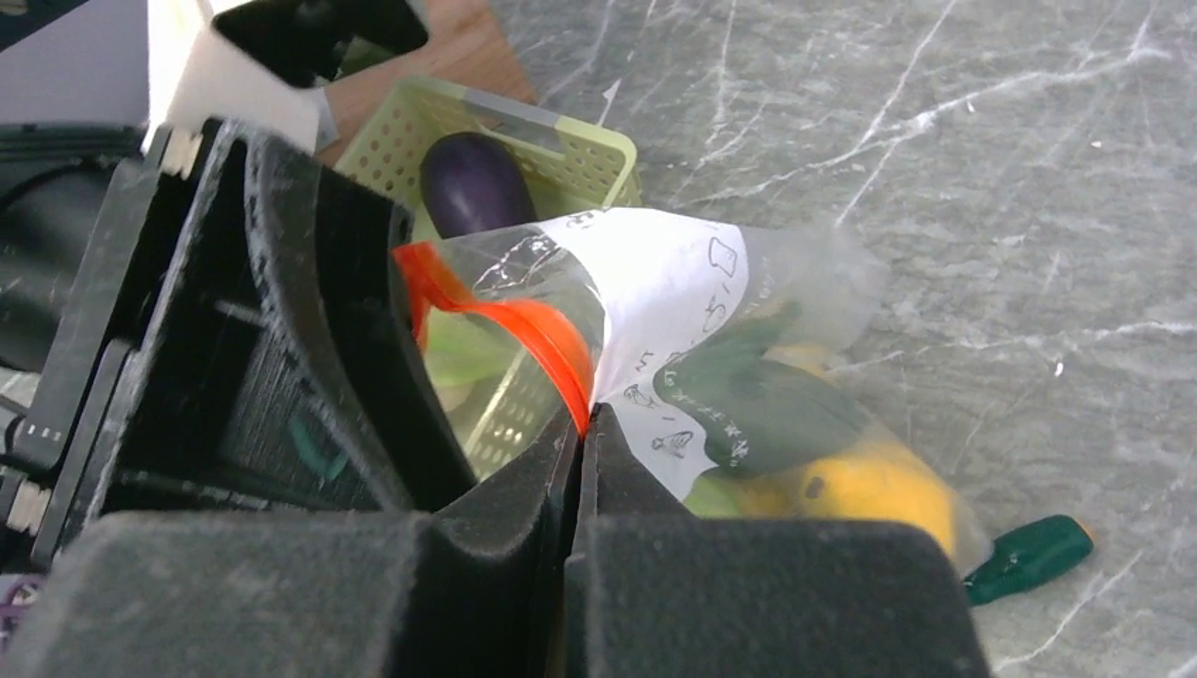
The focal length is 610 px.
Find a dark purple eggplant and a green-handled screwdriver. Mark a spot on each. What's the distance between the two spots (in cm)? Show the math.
Dark purple eggplant: pixel (476, 197), depth ≈ 41.1 cm
Green-handled screwdriver: pixel (1041, 550), depth ≈ 30.3 cm
Difference in the image plane ≈ 36.5 cm
Depth difference = 41.1 - 30.3 = 10.8 cm
Distance = √(difference in the image plane² + depth difference²) = √(36.5² + 10.8²) = 38.1 cm
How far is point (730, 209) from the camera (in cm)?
43.4
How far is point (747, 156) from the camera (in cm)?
44.5
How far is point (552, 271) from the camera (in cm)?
16.0
